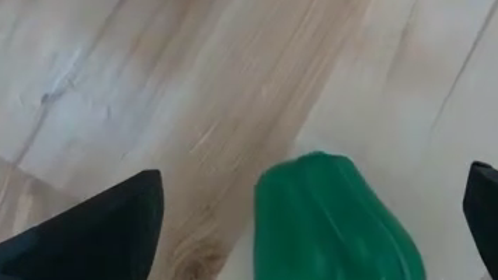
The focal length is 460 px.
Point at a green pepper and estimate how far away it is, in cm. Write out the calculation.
Location: (335, 255)
Endpoints: (253, 250), (420, 254)
Apparent size = √((420 - 253)² + (254 - 250)²) = 167 px
Real size ≈ 4.7 cm
Distance from the camera = focal length × real size / apparent size = 460 × 4.7 / 167 = 12.9 cm
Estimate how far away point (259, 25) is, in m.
0.16
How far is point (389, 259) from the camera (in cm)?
12.3
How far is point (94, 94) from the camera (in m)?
0.15
